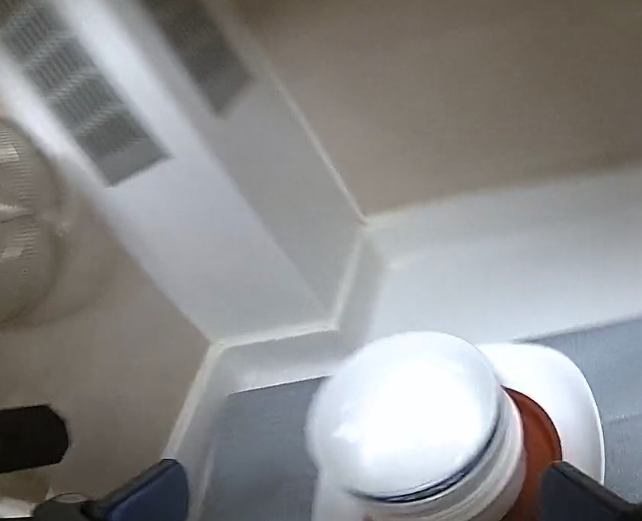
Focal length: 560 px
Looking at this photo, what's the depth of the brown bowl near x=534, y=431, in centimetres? 36.2 cm
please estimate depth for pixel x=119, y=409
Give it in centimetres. 48.7 cm
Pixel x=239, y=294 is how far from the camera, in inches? 21.6 in
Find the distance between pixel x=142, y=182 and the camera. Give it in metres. 0.478 m
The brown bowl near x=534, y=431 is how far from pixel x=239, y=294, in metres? 0.306 m
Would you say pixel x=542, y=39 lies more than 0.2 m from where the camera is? yep
